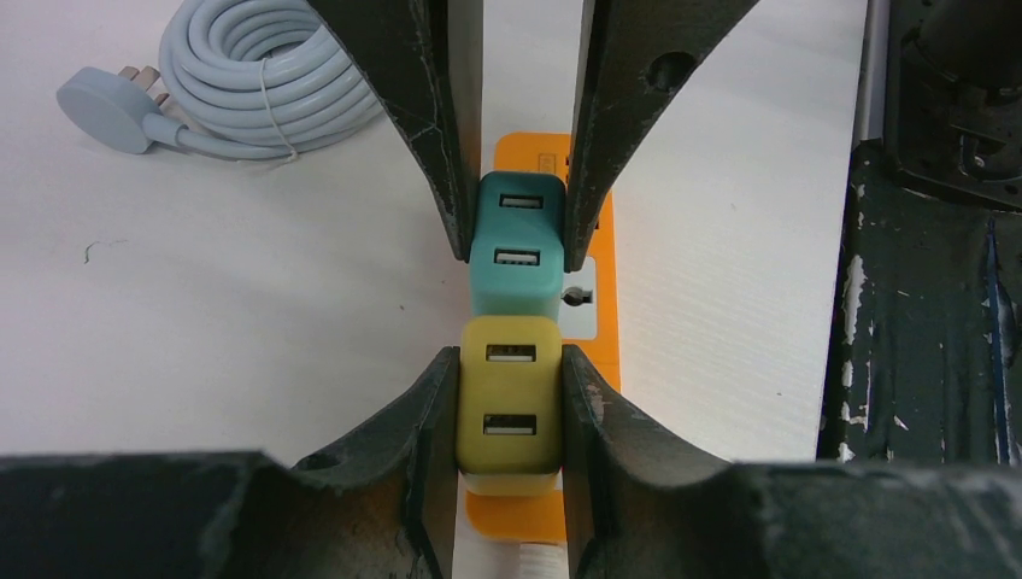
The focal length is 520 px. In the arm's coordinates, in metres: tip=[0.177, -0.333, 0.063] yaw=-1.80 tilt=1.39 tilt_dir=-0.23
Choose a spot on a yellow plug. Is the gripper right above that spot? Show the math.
Yellow plug: pixel (509, 386)
Where the gripper would land: (512, 356)
Offset right in the picture ≈ 0.000 m
Offset up in the picture ≈ -0.016 m
Picture right, in the arm's axes = (cos(yaw), sin(yaw)) = (cos(-1.80), sin(-1.80)) = (-0.227, -0.974)
Picture up, in the arm's axes = (-sin(yaw), cos(yaw)) = (0.974, -0.227)
Move = offset right × picture right + offset up × picture up = 0.000 × (-0.227, -0.974) + (-0.016) × (0.974, -0.227) = (-0.016, 0.004) m
New position = tip + move = (0.177, -0.333) + (-0.016, 0.004) = (0.161, -0.329) m
Length of the move = √((-0.016)² + 0.004²) = 0.016 m
Lined up (within 0.02 m)? 0.016 < 0.02, so yes
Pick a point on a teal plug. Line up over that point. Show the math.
Teal plug: pixel (516, 259)
Where the gripper would land: (512, 356)
Offset right in the picture ≈ 0.002 m
Offset up in the picture ≈ 0.020 m
Picture right, in the arm's axes = (cos(yaw), sin(yaw)) = (cos(-1.80), sin(-1.80)) = (-0.227, -0.974)
Picture up, in the arm's axes = (-sin(yaw), cos(yaw)) = (0.974, -0.227)
Move = offset right × picture right + offset up × picture up = 0.002 × (-0.227, -0.974) + 0.020 × (0.974, -0.227) = (0.019, -0.006) m
New position = tip + move = (0.177, -0.333) + (0.019, -0.006) = (0.196, -0.339) m
Length of the move = √(0.019² + (-0.006)²) = 0.01992 m
Lined up before the move (within 0.02 m)? 0.01992 < 0.02, so yes
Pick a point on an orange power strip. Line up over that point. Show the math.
Orange power strip: pixel (523, 519)
Where the gripper would land: (512, 356)
Offset right in the picture ≈ 0.003 m
Offset up in the picture ≈ -0.041 m
Picture right, in the arm's axes = (cos(yaw), sin(yaw)) = (cos(-1.80), sin(-1.80)) = (-0.227, -0.974)
Picture up, in the arm's axes = (-sin(yaw), cos(yaw)) = (0.974, -0.227)
Move = offset right × picture right + offset up × picture up = 0.003 × (-0.227, -0.974) + (-0.041) × (0.974, -0.227) = (-0.041, 0.006) m
New position = tip + move = (0.177, -0.333) + (-0.041, 0.006) = (0.136, -0.327) m
Length of the move = √((-0.041)² + 0.006²) = 0.041 m
Lined up before the move (within 0.02 m)? 0.041 ≥ 0.02, so no
